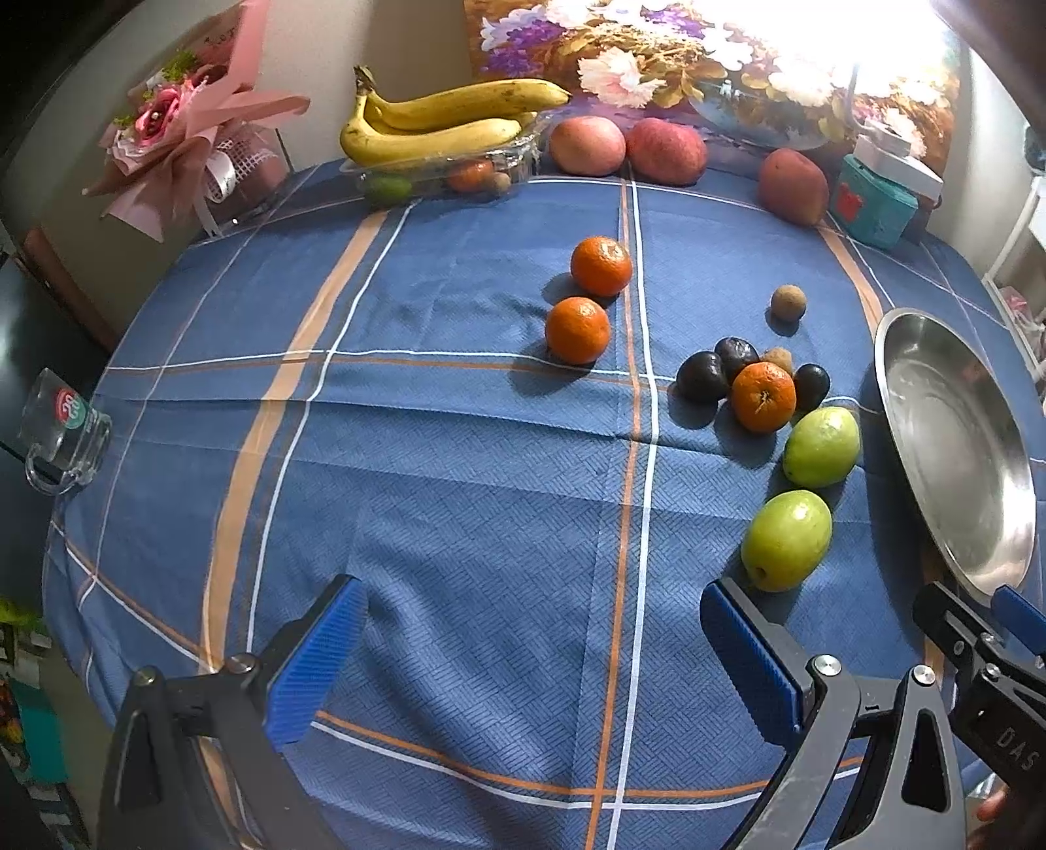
Which should a helper touch first if told to work through the objects from right to left in this photo, the orange located at 575,325 or the green fruit located at 790,535? the green fruit
Once the picture is given a quarter turn to the left, is the green fruit located at 790,535 positioned higher or lower than the orange located at 575,325? higher
